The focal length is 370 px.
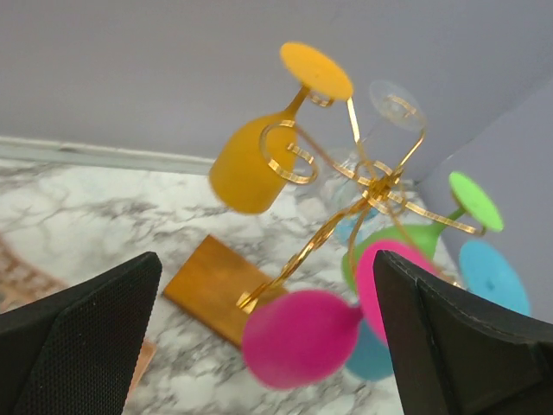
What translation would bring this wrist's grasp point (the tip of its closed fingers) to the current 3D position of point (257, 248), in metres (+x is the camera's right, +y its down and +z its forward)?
(-0.027, 0.049, 0.484)

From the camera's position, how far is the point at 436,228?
406mm

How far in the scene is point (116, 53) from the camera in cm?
47.3

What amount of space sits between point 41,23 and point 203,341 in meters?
0.43

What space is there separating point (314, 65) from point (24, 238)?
41.4 cm

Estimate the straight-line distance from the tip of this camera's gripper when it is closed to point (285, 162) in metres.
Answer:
0.25

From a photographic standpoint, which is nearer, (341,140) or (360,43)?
(360,43)

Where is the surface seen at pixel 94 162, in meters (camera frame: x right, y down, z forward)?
(-0.280, -0.068, 0.581)

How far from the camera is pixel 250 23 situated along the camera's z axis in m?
0.48

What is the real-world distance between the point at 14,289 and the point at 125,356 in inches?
16.06

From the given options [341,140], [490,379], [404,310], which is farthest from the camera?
[341,140]

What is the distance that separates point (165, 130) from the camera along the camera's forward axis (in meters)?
0.61

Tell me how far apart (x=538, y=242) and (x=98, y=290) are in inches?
34.91

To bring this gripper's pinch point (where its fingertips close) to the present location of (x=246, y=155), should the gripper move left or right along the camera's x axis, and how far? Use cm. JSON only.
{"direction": "left", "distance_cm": 2.7}

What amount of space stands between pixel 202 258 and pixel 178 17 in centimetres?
31.8

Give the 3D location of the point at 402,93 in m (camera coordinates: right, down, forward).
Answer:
(0.132, -0.119, 0.389)

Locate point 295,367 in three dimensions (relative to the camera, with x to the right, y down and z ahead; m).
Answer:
(0.016, 0.128, 0.296)

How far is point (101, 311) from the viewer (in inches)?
3.96

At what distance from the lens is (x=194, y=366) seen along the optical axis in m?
0.48

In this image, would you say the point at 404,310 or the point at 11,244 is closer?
the point at 404,310

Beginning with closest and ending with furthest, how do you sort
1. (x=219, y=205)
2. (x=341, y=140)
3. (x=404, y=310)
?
1. (x=404, y=310)
2. (x=219, y=205)
3. (x=341, y=140)

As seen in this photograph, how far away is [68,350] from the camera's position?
3.34 inches

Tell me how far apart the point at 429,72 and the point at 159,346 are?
60.9 centimetres

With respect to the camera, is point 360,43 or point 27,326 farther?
point 360,43

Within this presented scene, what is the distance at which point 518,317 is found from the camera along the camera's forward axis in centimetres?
8.0

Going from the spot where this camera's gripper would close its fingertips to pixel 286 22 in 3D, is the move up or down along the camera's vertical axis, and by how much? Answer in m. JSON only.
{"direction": "up", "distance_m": 0.264}

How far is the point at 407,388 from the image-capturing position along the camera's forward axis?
4.39 inches
